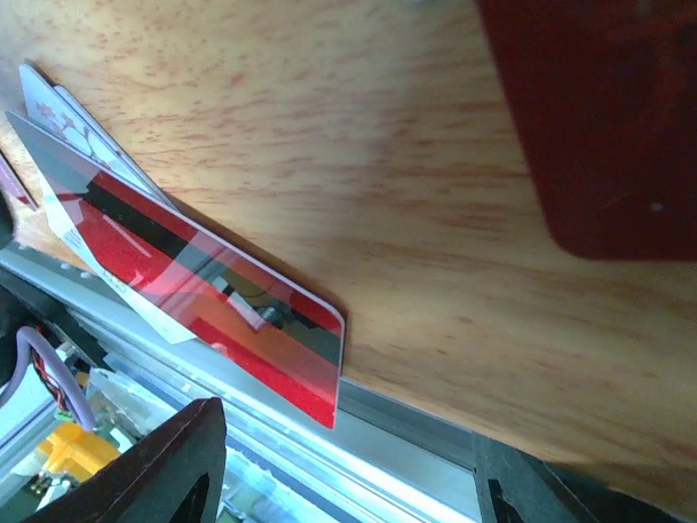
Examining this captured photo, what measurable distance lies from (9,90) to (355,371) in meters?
0.09

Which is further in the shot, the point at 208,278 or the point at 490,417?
the point at 208,278

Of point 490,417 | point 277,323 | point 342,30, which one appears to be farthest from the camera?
point 277,323

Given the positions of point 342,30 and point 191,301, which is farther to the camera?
point 191,301

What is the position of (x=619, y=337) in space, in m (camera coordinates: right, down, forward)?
(0.025, 0.007, 0.041)

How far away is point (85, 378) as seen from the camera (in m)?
0.35

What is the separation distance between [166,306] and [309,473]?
7.9cm

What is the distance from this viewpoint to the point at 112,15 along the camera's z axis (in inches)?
2.08

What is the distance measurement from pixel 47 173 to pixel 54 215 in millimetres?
28

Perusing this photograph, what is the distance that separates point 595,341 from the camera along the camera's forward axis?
1.70 inches

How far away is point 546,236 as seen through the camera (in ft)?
0.12

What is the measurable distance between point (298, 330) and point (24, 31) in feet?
0.21

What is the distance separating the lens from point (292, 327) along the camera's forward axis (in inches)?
3.21

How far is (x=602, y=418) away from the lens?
0.164 ft

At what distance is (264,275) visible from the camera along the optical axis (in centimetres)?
7.4

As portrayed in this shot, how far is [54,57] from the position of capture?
0.07 metres

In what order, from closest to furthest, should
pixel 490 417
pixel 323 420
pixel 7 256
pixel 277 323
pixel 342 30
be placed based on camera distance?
pixel 342 30 < pixel 490 417 < pixel 277 323 < pixel 323 420 < pixel 7 256

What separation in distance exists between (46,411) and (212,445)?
0.69 meters

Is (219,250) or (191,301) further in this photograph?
(191,301)

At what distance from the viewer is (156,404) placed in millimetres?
246

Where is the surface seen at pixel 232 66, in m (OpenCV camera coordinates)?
(-0.012, -0.020, 0.047)

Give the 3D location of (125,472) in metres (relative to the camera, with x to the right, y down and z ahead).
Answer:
(-0.031, 0.030, 0.062)

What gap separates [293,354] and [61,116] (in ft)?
0.20
